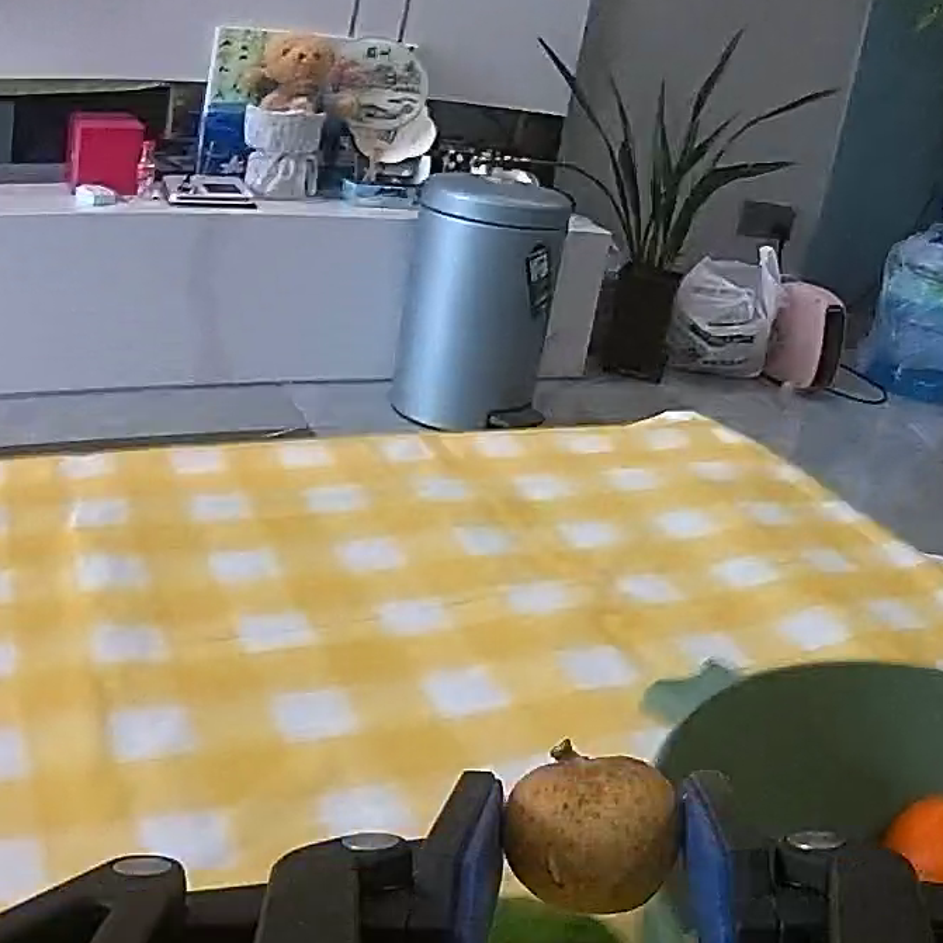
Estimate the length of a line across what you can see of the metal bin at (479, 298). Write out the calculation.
Actual size ≈ 24.2 cm
Edge pixels: (402, 288), (551, 312)
Apparent size = √((551 − 402)² + (312 − 288)²) = 151 px
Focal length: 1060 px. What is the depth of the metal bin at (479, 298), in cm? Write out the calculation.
Depth = focal length × actual size / apparent size = 1060 × 24.2 / 151 = 169.9 cm
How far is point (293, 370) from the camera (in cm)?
169.6
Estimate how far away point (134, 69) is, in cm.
153.7
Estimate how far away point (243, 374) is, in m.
1.654
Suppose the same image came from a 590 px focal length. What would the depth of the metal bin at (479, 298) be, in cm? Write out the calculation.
Depth = focal length × actual size / apparent size = 590 × 24.2 / 151 = 94.6 cm
